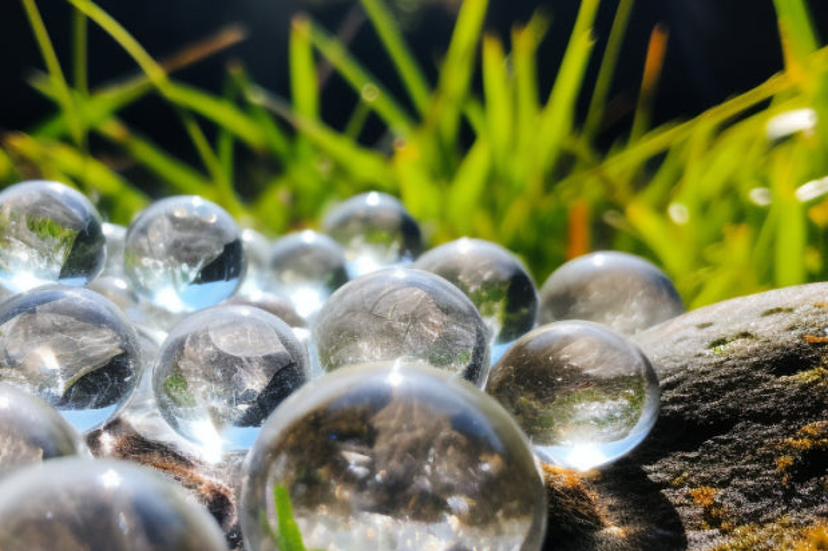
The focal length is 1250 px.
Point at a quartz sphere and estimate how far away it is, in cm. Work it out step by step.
Pixel: (393, 504)
Endpoints: (246, 464), (541, 544)
Apparent size = sqrt((541 - 246)**2 + (544 - 464)**2) = 306 px
Actual size ~ 2.4 cm
Distance from the camera = focal length * actual size / apparent size = 1250 * 2.4 / 306 = 9.8 cm
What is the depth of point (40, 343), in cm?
13.6
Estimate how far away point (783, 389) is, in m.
0.14
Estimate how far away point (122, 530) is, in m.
0.09
